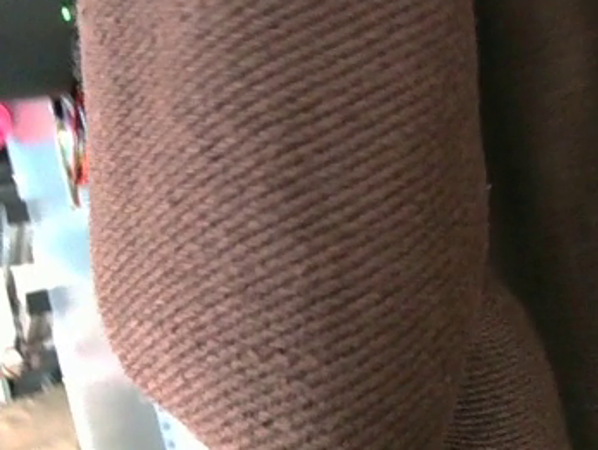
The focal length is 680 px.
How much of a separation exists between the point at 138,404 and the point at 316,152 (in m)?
0.44

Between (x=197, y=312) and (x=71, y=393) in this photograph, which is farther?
(x=71, y=393)

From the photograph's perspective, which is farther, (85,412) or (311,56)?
(85,412)

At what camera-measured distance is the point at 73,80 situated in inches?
14.94

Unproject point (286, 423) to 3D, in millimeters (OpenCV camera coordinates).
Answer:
(-1, 20, 66)

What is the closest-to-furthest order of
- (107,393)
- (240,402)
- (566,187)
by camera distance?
(240,402)
(566,187)
(107,393)

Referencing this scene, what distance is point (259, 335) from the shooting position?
67 millimetres

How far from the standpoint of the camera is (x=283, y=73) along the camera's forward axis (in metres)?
0.07

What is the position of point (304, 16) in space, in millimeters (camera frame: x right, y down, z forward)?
(1, -21, 70)

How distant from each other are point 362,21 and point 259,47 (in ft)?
0.04

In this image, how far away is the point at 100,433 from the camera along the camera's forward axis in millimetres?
643

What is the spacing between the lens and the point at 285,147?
6.9 centimetres

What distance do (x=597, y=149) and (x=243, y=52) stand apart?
2.65 inches

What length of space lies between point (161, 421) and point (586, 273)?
1.161 feet

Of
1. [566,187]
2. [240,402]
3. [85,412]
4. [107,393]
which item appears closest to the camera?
[240,402]

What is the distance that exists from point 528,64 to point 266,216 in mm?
68

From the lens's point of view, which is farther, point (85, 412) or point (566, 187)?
point (85, 412)

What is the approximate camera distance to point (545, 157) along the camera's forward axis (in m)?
0.12

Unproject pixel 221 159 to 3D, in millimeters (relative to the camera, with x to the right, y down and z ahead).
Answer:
(-8, -7, 70)

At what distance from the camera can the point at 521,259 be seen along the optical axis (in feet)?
0.40

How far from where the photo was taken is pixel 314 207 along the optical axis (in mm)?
69

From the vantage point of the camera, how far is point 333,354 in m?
0.07
